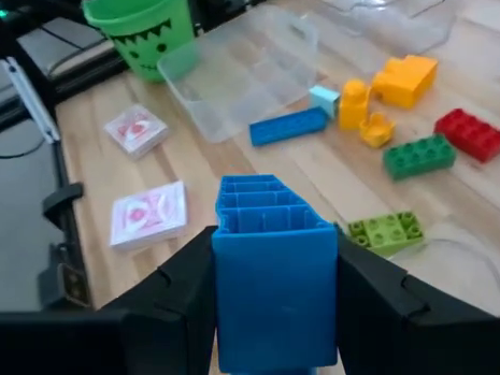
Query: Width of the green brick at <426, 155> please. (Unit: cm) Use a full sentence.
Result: The span of the green brick at <426, 155> from edge to edge is 3.5cm.
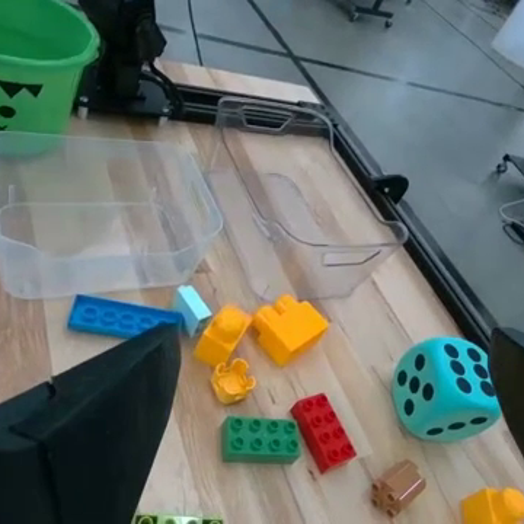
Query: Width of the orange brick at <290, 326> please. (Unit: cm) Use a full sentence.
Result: The span of the orange brick at <290, 326> from edge to edge is 6.9cm.
